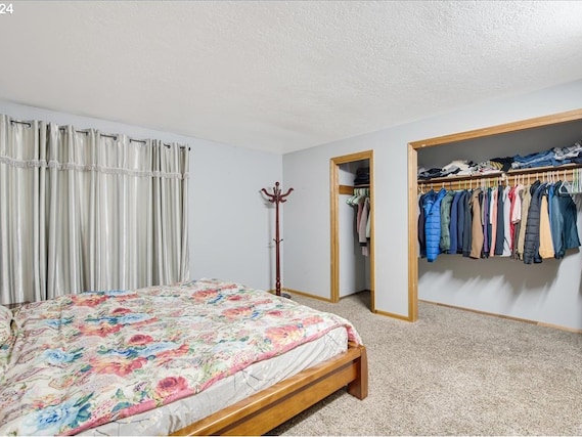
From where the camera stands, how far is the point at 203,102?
2872 mm

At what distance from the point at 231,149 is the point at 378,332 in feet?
10.2

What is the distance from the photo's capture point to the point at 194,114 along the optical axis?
3180 millimetres

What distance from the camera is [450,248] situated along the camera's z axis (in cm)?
355

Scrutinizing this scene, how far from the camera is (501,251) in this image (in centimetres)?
320

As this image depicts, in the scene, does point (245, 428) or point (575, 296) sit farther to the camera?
point (575, 296)

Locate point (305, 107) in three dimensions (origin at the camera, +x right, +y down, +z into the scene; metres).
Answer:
(0.14, -1.09, 3.01)

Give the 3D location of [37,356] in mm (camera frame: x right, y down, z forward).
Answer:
(-1221, 664, 1472)

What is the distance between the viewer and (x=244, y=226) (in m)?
4.60

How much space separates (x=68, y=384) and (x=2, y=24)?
1945 millimetres

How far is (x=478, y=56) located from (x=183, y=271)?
11.7ft

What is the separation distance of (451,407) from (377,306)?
193 centimetres

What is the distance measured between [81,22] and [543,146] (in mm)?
4300

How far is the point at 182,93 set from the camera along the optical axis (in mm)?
2662

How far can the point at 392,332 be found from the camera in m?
3.17

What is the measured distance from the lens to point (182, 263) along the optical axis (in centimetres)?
374

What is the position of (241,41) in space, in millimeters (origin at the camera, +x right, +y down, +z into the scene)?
(-303, -1092, 1877)

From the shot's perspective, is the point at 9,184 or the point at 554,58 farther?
the point at 9,184

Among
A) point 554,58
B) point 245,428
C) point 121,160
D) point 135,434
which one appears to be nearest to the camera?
point 135,434

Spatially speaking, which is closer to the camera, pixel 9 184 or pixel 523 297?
pixel 9 184

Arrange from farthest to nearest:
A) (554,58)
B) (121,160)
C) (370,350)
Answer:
(121,160) > (370,350) > (554,58)

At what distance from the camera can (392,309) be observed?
3.67 m

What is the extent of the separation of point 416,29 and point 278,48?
2.74 feet
